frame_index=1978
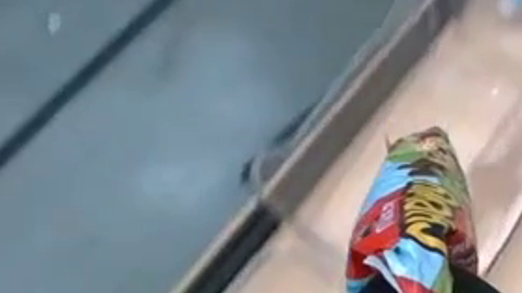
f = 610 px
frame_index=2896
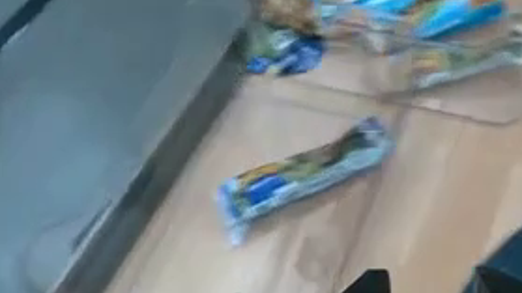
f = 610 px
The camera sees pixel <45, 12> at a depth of 6.9 ft.
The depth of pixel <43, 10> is 6.9 ft.
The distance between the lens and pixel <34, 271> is 1.5 ft.
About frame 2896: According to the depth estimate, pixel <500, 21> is 1.7 ft from the camera.
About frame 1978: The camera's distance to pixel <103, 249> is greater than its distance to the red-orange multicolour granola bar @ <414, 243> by 5.1 ft.
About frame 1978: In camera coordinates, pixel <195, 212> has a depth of 5.4 ft.
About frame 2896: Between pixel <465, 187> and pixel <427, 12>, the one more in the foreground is pixel <465, 187>.
